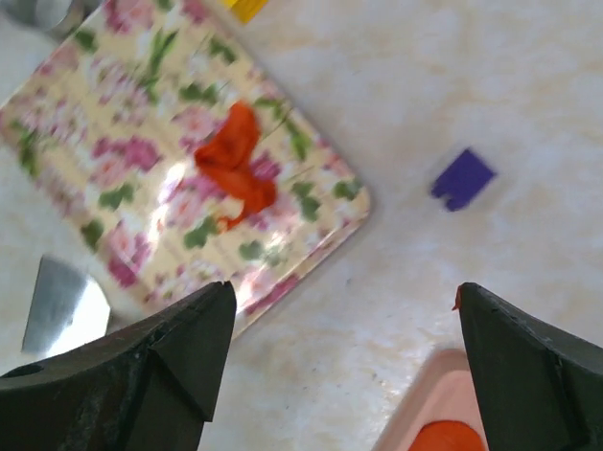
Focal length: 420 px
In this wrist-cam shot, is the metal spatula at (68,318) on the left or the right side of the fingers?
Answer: left
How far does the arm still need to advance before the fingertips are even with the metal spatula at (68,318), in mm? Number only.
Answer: 104
